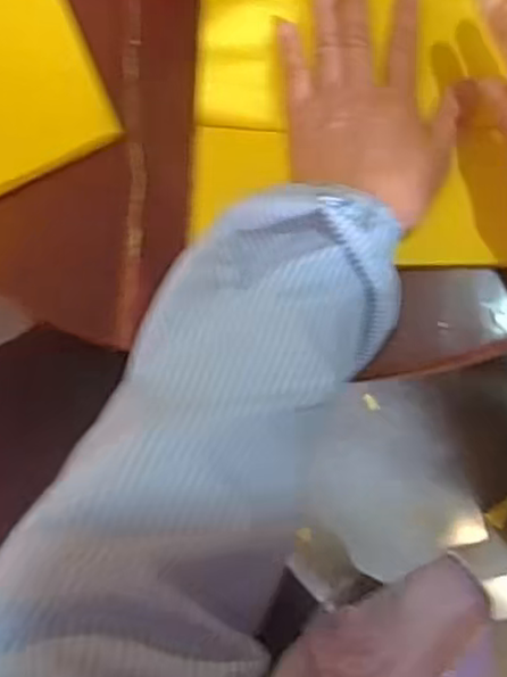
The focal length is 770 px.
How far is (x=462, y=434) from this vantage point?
0.950 metres

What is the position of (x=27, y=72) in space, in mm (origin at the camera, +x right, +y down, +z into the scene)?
(-150, -180, 523)

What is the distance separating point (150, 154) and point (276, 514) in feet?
0.866

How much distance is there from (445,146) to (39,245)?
26.4 centimetres

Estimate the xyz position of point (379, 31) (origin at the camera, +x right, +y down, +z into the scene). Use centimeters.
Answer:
(7.9, -19.6, 46.1)

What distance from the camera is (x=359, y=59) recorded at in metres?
0.459

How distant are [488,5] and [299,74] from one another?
0.130m

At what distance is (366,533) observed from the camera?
0.950m

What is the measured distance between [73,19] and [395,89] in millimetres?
233

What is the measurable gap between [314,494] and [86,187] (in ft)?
1.844

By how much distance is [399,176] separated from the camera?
425 mm

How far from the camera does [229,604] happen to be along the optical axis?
13.10 inches

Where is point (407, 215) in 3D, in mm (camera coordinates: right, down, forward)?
(89, -71, 431)

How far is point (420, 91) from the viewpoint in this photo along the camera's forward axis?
1.481 feet

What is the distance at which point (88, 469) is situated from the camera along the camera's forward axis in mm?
341

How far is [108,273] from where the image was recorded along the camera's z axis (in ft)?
1.651

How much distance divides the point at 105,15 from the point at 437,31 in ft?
0.754

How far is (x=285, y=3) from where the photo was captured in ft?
1.573
